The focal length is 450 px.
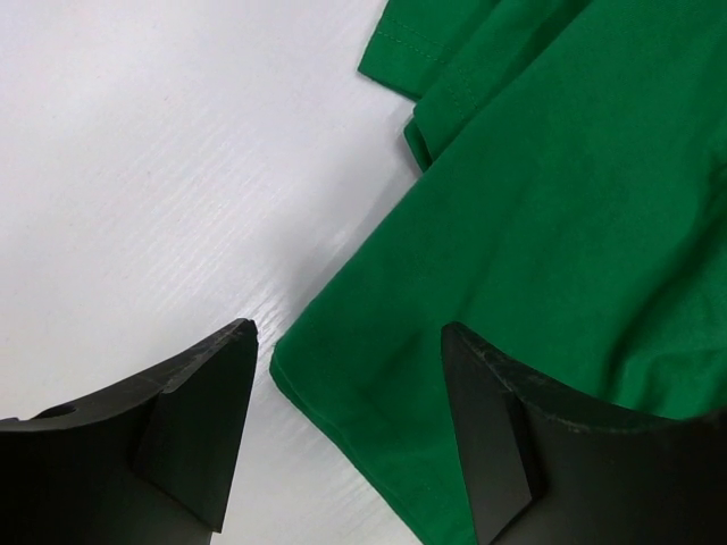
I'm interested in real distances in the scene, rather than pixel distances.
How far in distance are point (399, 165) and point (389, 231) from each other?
2.8 cm

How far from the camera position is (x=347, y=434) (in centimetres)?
18.5

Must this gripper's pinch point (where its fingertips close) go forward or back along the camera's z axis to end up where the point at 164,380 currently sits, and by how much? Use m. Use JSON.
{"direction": "back", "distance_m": 0.057}

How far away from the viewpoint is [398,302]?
0.578ft

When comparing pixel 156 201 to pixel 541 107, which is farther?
pixel 156 201

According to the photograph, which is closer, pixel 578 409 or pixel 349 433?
pixel 578 409

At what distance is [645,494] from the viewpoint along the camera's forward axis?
1.87 inches

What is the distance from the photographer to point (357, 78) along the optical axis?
175 mm

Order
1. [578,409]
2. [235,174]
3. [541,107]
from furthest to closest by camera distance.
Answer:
[235,174] → [541,107] → [578,409]

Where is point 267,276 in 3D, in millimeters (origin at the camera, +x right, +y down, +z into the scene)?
(-41, -1, 184)

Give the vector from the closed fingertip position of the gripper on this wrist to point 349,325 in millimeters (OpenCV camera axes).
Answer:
(-1, 2, 28)

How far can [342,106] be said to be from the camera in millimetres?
176

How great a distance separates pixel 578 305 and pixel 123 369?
19.2 centimetres

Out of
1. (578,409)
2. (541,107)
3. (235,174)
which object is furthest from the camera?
(235,174)

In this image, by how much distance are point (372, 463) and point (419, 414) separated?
0.030 m

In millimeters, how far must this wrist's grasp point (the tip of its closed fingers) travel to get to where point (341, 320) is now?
28

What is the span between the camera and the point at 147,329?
0.188 meters

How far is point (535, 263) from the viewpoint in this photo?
6.80 inches

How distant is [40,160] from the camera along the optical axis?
18.2 centimetres

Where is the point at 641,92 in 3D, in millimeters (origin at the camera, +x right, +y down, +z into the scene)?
(101, -68, 161)

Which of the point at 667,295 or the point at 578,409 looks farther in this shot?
the point at 667,295

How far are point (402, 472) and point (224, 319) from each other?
3.92 inches

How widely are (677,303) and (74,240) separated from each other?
24.2 centimetres

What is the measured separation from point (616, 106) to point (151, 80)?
0.589 ft

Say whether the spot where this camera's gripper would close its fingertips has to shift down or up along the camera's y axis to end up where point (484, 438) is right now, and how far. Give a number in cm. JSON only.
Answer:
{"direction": "down", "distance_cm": 2.0}

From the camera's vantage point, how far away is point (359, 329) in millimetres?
177

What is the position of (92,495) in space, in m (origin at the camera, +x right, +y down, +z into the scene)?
(-0.039, 0.031, 0.062)
